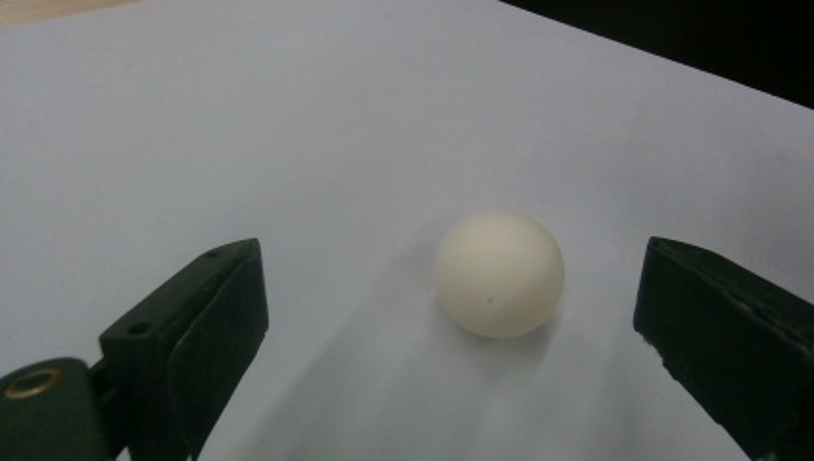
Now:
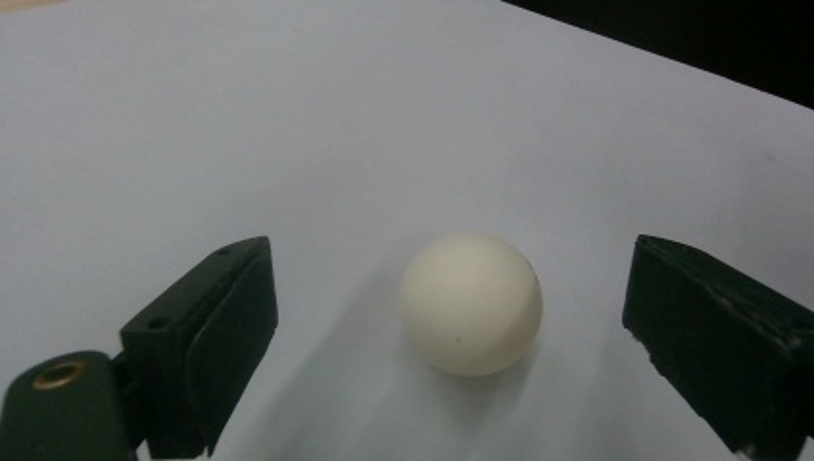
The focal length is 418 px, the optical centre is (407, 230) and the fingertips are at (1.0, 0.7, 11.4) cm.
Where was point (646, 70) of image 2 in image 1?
[653, 73]
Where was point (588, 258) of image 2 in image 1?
[605, 244]
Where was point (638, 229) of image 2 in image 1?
[651, 223]
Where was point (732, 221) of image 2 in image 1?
[740, 215]
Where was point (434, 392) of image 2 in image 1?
[463, 354]
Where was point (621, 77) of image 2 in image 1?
[629, 80]
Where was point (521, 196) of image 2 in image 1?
[540, 188]
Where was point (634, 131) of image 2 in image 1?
[645, 131]
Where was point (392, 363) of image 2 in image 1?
[424, 328]
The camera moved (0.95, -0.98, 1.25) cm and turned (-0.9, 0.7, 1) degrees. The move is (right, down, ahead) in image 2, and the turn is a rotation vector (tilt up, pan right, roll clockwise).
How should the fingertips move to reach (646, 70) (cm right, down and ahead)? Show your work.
Match in image 1: (653, 73)
Lens distortion: small
Corrected for the turn = (653, 73) rotated by (0.9, -0.7, -1) degrees = (645, 62)
Parallax in y = 62 - 70 = -8 px, too small to triangulate
Estimated depth ≈ 28.6 cm
Right of the camera ≈ 16.5 cm
Down from the camera ≈ -11.1 cm
From the fingertips = (right, down, depth) - fingertips = (16.5, -11.1, 28.6) - (1.0, 0.7, 11.4) = (15.5, -11.8, 17.2) cm
Between the fingers? no
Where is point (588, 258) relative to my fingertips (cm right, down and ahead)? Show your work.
Match in image 1: (605, 244)
Lens distortion: small
Corrected for the turn = (605, 244) rotated by (0.9, -0.7, -1) degrees = (599, 234)
Parallax in y = 234 - 258 = -24 px
Pixels from centre = 234 - 230 = 4 px
Depth = (focal length × move down - pixels from centre × move ahead) / parallax = (418 × (-0.98) - 4 × 1.25) / (-24) = (-409.64 - 5) / (-24) = -414.64 / (-24) = 17.3 cm
Right of the camera = (x - centre x) × depth / focal length = (588 - 407) × 17.3 / 418 = 7.5 cm
Down from the camera = (y - centre y) × depth / focal length = (258 - 230) × 17.3 / 418 = 1.2 cm
From the fingertips = (right, down, depth) - fingertips = (7.5, 1.2, 17.3) - (1.0, 0.7, 11.4) = (6.5, 0.5, 5.9) cm
Between the fingers? no
